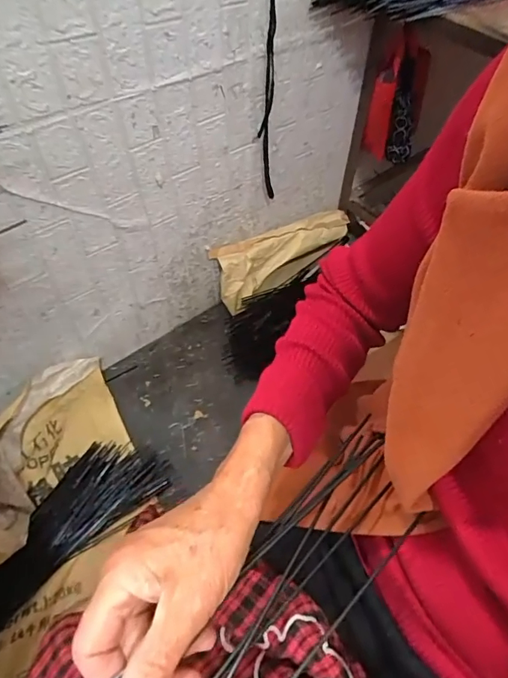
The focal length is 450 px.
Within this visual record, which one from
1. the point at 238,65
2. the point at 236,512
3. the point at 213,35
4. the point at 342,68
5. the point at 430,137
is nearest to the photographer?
the point at 236,512

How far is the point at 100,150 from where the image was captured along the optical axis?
0.825 m

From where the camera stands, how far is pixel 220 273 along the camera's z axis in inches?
49.36

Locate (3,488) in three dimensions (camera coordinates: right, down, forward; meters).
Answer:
(-0.524, 0.308, 1.011)

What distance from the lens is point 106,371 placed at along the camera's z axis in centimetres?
127.2

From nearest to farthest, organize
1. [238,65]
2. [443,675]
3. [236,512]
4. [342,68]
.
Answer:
[236,512]
[443,675]
[238,65]
[342,68]

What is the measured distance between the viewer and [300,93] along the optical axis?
3.316 feet

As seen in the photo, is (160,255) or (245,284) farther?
(245,284)

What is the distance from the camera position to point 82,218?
90.5 centimetres

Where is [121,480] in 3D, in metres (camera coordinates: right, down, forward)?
(-0.303, 0.322, 1.090)

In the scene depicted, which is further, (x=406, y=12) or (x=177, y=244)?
(x=177, y=244)

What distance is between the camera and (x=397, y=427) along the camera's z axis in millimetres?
262

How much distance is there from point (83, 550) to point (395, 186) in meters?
1.466

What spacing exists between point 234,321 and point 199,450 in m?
0.350

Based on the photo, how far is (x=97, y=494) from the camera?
1069 mm

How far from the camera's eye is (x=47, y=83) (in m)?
0.701

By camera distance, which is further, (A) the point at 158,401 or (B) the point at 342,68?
(A) the point at 158,401

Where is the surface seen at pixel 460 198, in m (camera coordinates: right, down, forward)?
(0.088, -0.060, 0.182)

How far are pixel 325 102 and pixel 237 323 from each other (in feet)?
2.048

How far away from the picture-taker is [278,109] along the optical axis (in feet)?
3.255

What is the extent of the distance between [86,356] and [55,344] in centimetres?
10.5

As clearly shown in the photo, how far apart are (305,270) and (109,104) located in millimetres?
736

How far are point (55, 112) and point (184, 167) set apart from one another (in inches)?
11.44
